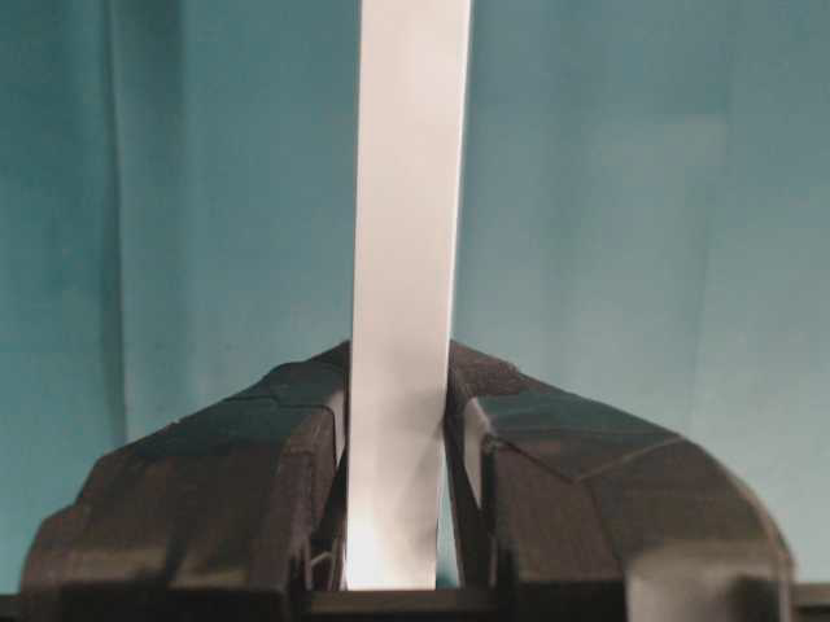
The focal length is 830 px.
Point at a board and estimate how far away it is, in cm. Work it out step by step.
Pixel: (409, 195)
Edges: (354, 293), (453, 296)
Apparent span = sqrt((453 - 354)^2 + (296 - 293)^2) = 99 px
True span: about 1.4 cm
Distance = focal length * true span / apparent span = 830 * 1.4 / 99 = 11.7 cm
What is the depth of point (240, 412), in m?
0.09
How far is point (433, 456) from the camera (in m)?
0.13
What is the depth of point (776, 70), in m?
0.44
